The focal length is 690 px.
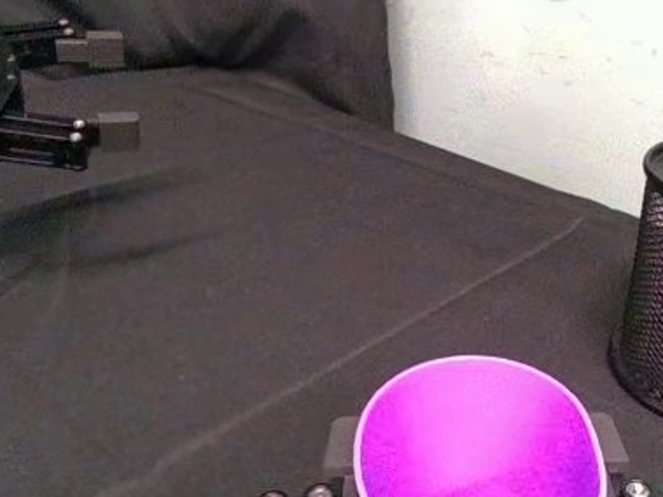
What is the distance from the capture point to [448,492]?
0.172 metres

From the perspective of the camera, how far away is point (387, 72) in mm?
909

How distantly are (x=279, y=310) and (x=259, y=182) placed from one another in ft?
0.571

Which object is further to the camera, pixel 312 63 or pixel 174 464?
pixel 312 63

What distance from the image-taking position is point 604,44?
2.302 ft

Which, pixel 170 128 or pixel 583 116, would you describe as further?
pixel 583 116

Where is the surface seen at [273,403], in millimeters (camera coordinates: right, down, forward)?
(-23, 65, 299)

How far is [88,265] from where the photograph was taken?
0.416m

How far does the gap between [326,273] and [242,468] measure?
0.146 metres

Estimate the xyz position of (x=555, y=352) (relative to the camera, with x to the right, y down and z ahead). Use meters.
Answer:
(0.105, 0.049, 0.316)

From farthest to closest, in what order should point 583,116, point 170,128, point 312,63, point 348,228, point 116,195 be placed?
point 312,63 > point 583,116 > point 170,128 > point 116,195 > point 348,228

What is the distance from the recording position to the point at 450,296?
0.365 meters

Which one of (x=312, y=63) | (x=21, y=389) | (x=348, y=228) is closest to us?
(x=21, y=389)

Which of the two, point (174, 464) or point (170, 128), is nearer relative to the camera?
point (174, 464)

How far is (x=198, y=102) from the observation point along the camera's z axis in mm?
706

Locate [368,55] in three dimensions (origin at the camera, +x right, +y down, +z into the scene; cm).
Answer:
(4.7, -24.2, 85.5)

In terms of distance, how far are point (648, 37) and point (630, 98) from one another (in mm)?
68

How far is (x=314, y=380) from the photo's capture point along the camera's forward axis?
31.1 centimetres

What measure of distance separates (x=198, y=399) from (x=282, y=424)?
1.61 inches

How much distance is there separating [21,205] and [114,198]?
60 millimetres

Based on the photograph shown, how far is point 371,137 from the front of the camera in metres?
0.591

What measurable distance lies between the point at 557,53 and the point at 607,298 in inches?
19.28

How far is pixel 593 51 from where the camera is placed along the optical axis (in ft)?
2.351
